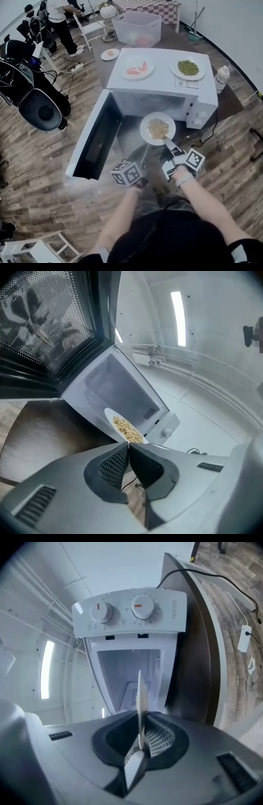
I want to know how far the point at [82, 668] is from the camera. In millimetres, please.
3046
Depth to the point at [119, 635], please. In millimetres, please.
174
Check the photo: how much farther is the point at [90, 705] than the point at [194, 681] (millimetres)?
3382
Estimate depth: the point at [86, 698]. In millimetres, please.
3319
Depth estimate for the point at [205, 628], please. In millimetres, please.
79
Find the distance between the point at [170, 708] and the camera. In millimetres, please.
246
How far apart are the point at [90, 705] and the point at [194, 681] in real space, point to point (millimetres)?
4284
